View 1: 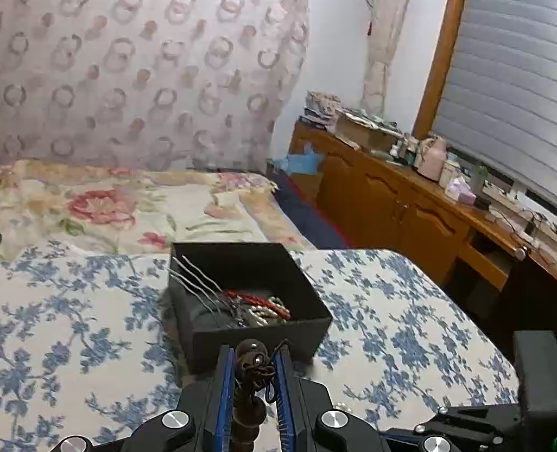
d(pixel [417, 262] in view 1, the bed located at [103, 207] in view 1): 1.39 m
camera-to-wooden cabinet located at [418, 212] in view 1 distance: 1.53 m
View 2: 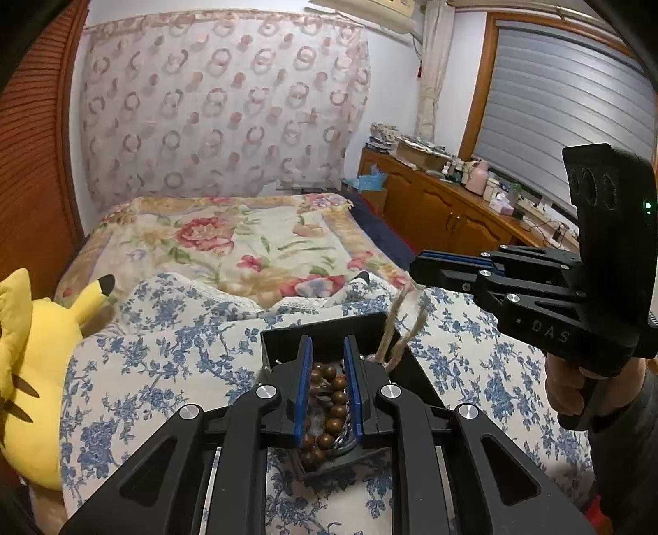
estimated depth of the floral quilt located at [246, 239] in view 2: 0.96 m
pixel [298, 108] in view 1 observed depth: 2.40 m
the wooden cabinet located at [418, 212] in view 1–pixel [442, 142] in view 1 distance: 0.49 m
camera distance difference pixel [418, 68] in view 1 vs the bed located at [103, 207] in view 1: 0.90 m
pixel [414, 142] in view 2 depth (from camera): 1.57 m
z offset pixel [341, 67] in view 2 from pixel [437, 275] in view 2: 1.33 m
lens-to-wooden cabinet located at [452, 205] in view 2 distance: 1.38 m
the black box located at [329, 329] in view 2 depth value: 0.24 m
